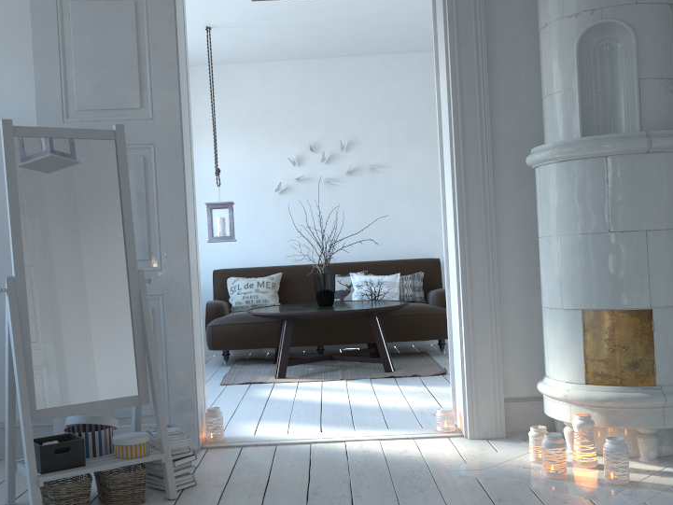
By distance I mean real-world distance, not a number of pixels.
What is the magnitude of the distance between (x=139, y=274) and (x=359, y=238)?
4803 millimetres

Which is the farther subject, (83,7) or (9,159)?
(83,7)

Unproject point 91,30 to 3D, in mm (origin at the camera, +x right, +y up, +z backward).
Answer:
(-1149, 1044, -3855)

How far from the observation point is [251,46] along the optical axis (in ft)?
24.3

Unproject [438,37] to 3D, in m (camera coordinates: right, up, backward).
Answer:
(0.51, 1.08, -4.21)

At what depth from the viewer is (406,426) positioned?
434cm

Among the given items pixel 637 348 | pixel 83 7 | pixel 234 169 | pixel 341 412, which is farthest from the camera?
pixel 234 169

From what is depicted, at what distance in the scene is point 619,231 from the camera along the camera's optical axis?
135 inches

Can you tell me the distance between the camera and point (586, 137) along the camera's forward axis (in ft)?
11.4

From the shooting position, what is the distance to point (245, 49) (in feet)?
24.7

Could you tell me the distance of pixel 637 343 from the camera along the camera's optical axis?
3.42 meters

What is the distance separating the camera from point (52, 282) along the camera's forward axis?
311 centimetres

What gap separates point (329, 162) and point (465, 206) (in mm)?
4134

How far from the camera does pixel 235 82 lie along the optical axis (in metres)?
7.99

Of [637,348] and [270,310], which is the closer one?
[637,348]

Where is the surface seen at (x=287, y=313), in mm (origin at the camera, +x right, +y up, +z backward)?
(-368, -450, -6120)

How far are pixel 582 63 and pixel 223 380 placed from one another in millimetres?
3665

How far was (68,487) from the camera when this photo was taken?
117 inches

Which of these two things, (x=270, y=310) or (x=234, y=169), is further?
(x=234, y=169)

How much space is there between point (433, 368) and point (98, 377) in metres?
3.63

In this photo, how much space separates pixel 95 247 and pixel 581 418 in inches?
81.4

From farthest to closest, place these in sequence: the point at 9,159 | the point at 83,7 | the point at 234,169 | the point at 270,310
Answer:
the point at 234,169 → the point at 270,310 → the point at 83,7 → the point at 9,159

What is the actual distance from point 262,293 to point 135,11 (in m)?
3.91
